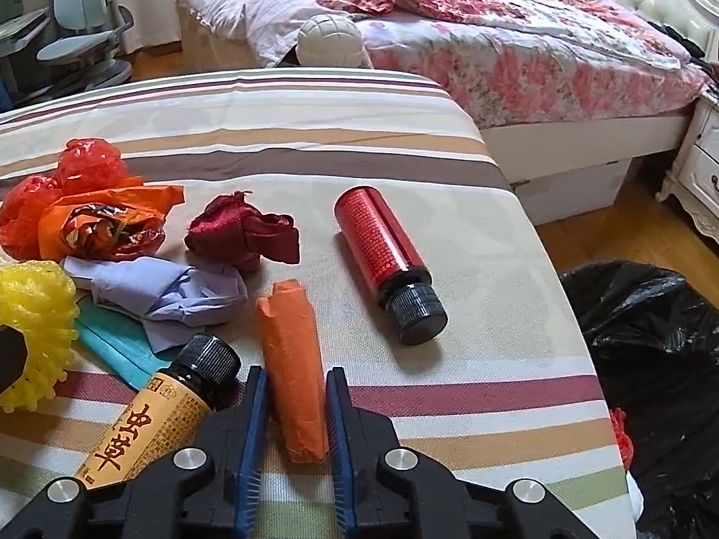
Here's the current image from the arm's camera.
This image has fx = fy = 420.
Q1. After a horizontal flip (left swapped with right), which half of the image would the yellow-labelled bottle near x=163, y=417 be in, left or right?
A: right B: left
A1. A

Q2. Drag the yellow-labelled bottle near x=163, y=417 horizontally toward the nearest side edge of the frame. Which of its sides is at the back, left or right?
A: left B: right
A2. B

